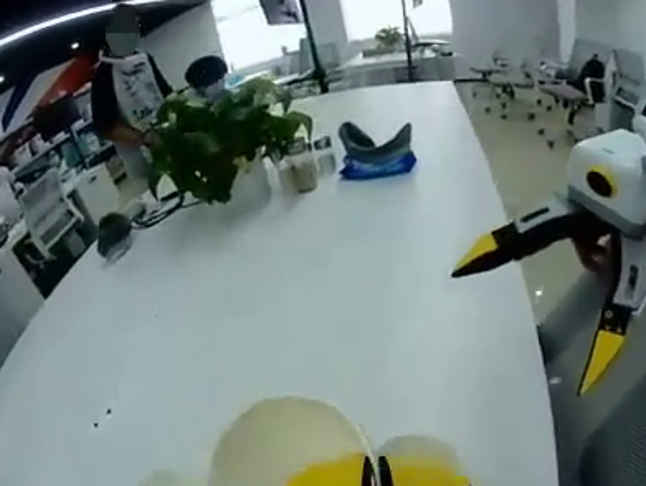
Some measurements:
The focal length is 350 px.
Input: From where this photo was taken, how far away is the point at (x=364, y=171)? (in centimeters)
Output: 80
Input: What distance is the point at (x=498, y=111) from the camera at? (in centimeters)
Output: 360
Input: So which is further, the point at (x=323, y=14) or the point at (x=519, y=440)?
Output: point at (x=323, y=14)
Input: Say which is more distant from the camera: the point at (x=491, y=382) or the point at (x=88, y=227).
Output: point at (x=88, y=227)
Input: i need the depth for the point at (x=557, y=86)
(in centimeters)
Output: 250
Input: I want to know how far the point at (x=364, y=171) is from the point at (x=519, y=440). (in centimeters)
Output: 65
